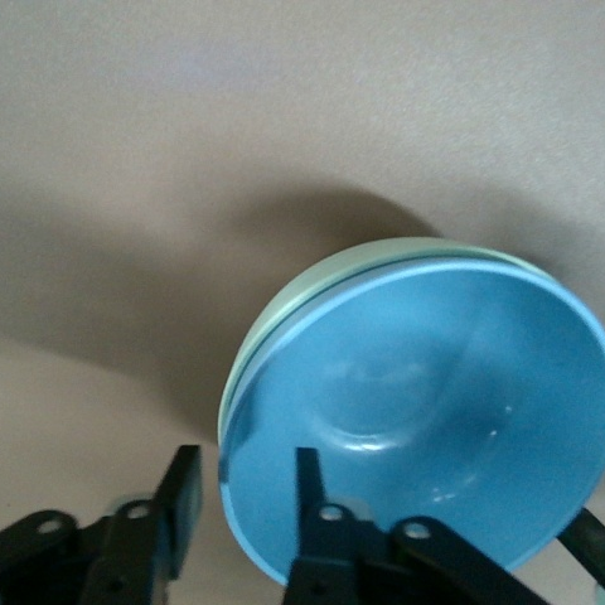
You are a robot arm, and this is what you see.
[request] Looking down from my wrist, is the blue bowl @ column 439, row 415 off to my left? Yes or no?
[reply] no
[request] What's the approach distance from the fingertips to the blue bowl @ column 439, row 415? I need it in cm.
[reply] The forward offset of the blue bowl @ column 439, row 415 from the gripper's fingertips along the tool axis is 4.2 centimetres.
